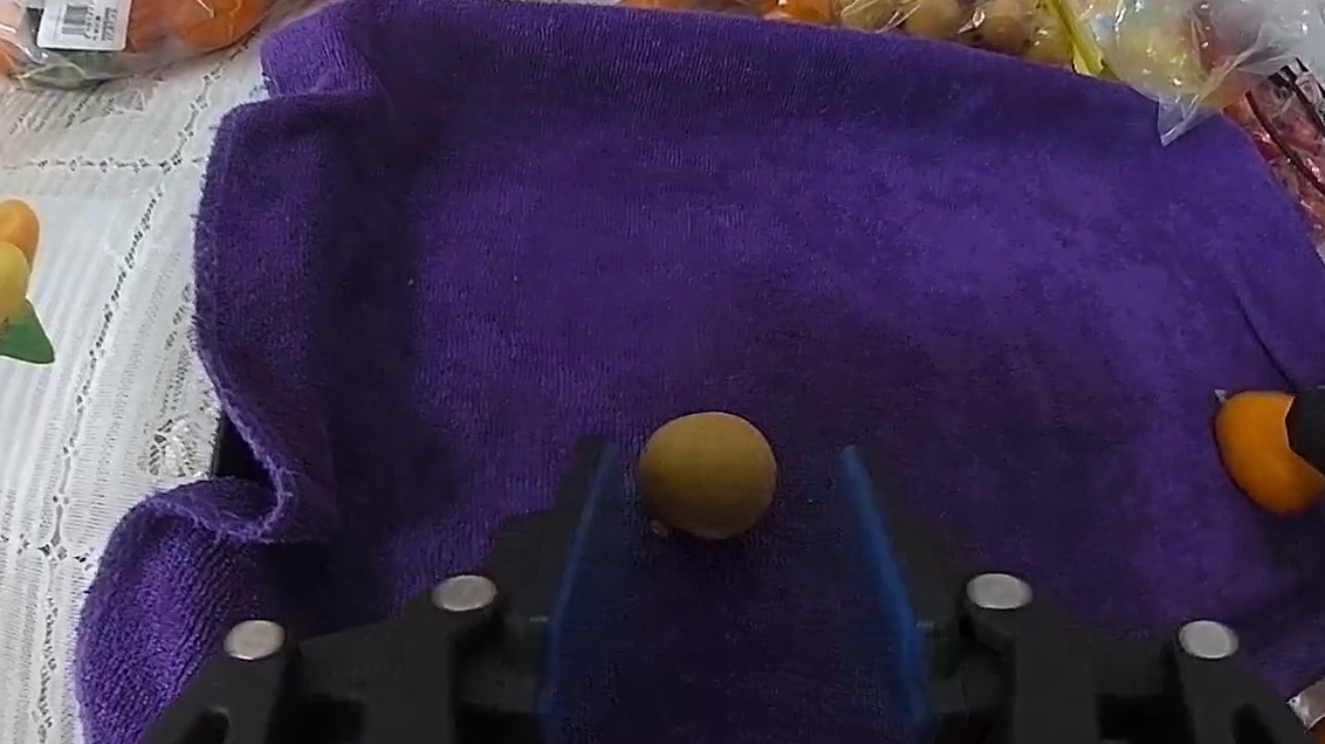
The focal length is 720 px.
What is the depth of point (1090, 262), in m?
0.218
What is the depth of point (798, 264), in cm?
19.1
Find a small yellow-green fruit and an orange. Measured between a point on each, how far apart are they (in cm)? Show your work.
Small yellow-green fruit: at (706, 472), depth ≈ 12.6 cm
Orange: at (1253, 424), depth ≈ 16.7 cm
Offset in the image plane ≈ 15.8 cm
Depth offset = 16.7 - 12.6 = 4.1 cm
Straight-line distance = √(offset in the image plane² + depth offset²) = √(15.8² + 4.1²) = 16.3 cm
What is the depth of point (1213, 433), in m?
0.183
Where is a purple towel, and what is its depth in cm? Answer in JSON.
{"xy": [485, 234], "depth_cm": 17.5}
